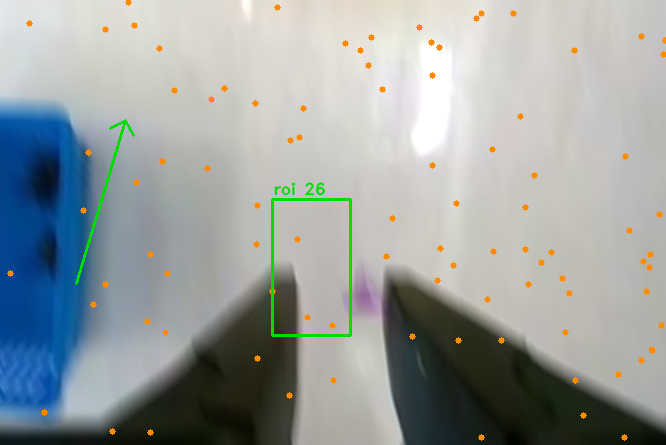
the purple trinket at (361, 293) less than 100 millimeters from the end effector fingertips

no

